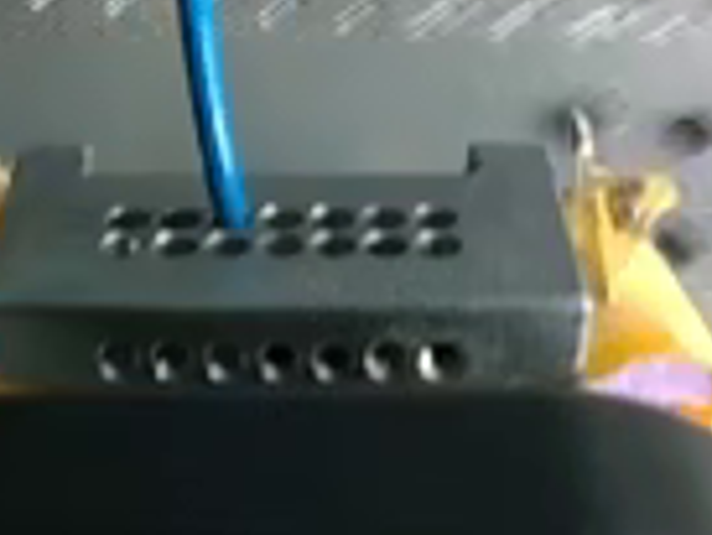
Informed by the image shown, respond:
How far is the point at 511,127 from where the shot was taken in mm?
410

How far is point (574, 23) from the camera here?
0.404 metres

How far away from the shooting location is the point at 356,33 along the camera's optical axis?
0.404 m

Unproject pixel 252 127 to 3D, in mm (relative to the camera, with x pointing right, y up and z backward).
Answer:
(-27, 37, -410)

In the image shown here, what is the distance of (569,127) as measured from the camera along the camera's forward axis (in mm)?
411

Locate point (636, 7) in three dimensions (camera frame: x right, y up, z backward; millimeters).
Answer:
(70, 65, -403)

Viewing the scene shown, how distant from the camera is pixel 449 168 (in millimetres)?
412

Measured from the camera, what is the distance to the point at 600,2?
0.403 metres

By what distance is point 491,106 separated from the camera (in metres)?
0.409

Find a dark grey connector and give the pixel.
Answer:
[278, 319]

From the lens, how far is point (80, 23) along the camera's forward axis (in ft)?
1.320
